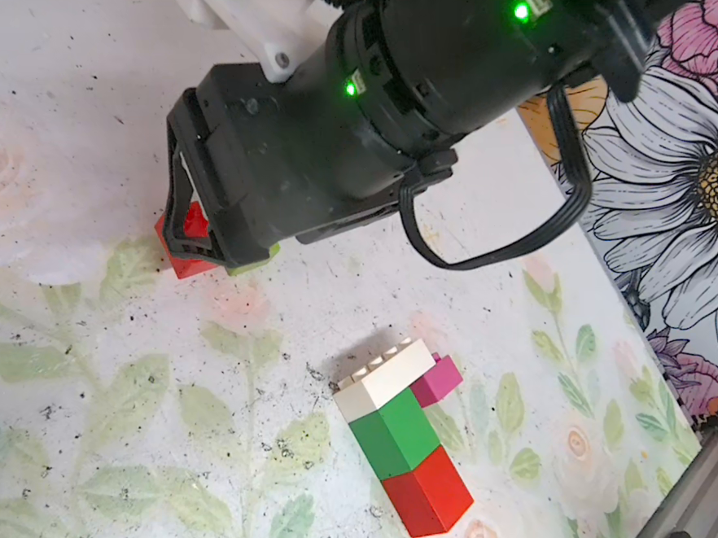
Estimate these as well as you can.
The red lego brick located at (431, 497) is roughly 4.3cm across.
